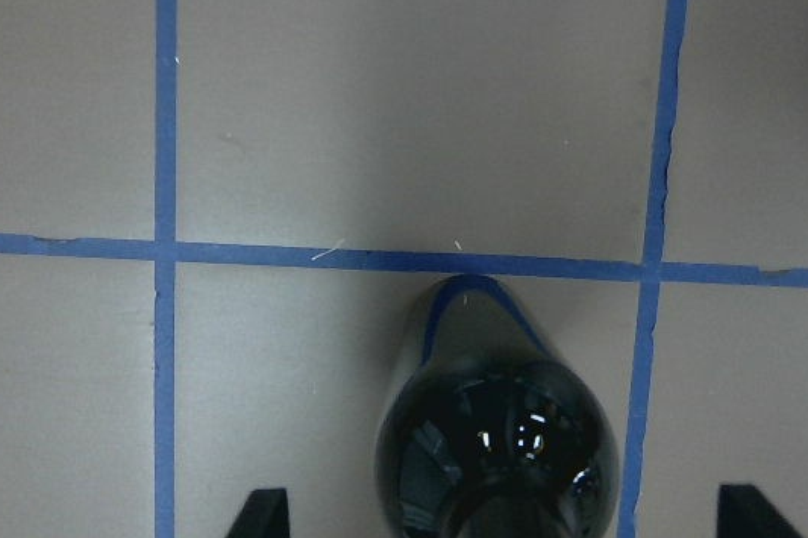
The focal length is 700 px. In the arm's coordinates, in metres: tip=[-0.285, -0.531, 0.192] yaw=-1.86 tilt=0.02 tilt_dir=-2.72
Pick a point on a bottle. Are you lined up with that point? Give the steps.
Bottle: pixel (497, 459)
Where the gripper would land: (497, 502)
Error right in the picture ≈ 0.002 m
Error up in the picture ≈ 0.002 m
Picture right, in the arm's axes = (cos(yaw), sin(yaw)) = (cos(-1.86), sin(-1.86)) = (-0.285, -0.958)
Picture up, in the arm's axes = (-sin(yaw), cos(yaw)) = (0.958, -0.285)
Move = error right · picture right + error up · picture up = 0.002 · (-0.285, -0.958) + 0.002 · (0.958, -0.285) = (0.001, -0.002) m
New position = tip + move = (-0.285, -0.531) + (0.001, -0.002) = (-0.284, -0.533) m
Distance to move = √(0.001² + (-0.002)²) = 0.002 m
Lined up (within 0.02 m)? 0.002 < 0.02, so yes
